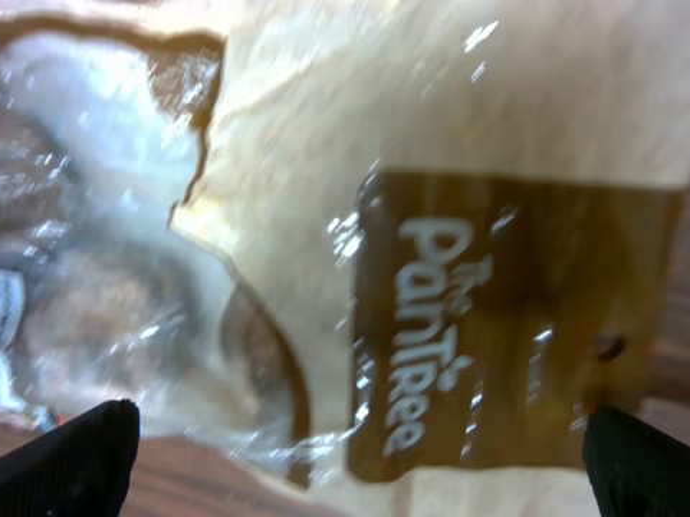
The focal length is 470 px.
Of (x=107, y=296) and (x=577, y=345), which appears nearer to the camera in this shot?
(x=577, y=345)

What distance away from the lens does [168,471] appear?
0.544ft

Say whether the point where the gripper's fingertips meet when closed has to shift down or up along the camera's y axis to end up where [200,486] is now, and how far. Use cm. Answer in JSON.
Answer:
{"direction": "down", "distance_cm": 4.4}

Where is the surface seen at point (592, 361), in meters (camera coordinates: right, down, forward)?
(0.054, 0.022, 0.099)

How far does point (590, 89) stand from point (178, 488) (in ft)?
0.572

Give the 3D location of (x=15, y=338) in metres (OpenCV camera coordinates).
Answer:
(-0.096, 0.023, 0.139)

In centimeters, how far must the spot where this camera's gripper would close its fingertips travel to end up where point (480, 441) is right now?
3.1

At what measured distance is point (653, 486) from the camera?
0.071 metres

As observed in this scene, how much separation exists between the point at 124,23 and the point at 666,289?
0.136 metres

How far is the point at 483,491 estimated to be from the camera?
0.368 ft

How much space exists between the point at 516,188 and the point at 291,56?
0.181 feet

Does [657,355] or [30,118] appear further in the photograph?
[30,118]

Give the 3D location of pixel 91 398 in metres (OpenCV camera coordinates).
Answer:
(-0.072, 0.040, 0.135)

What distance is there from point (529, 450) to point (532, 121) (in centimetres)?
7.3

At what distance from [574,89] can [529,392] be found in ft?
0.211

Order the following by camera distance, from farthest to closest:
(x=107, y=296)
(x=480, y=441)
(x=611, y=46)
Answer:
1. (x=107, y=296)
2. (x=480, y=441)
3. (x=611, y=46)

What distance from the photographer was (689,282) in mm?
93

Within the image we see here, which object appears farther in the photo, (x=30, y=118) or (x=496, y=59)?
(x=30, y=118)

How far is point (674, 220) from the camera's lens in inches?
3.58

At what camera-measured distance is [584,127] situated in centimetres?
9.0

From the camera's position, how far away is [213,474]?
15.8 centimetres

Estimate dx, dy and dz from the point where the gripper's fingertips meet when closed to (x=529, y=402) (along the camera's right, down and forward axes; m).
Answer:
(0.037, -0.002, 0.007)

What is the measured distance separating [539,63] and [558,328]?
2.13 inches

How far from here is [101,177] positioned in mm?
123

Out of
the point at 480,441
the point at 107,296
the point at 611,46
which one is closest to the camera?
the point at 611,46

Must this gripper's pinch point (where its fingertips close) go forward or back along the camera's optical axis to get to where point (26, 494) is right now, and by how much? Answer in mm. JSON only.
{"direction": "back", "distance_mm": 28}

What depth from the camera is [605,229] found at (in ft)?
0.303
